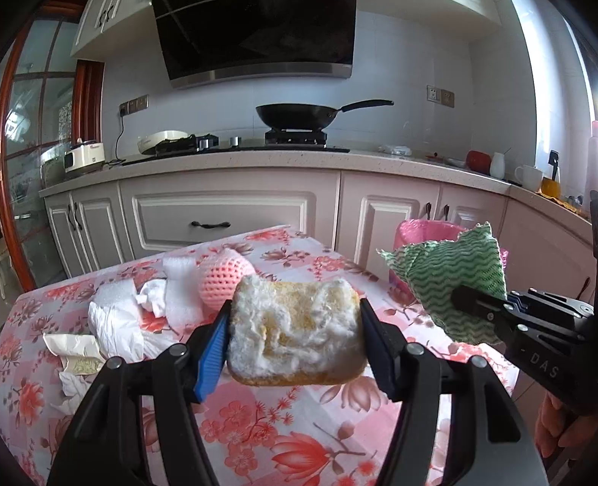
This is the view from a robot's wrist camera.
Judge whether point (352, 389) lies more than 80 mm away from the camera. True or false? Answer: True.
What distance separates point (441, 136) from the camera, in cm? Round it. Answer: 97 cm.
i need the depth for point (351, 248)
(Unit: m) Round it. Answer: 0.66 m.
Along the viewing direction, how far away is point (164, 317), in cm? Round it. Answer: 29 cm.
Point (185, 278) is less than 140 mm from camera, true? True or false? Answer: False.
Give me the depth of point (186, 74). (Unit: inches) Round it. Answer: 32 in.
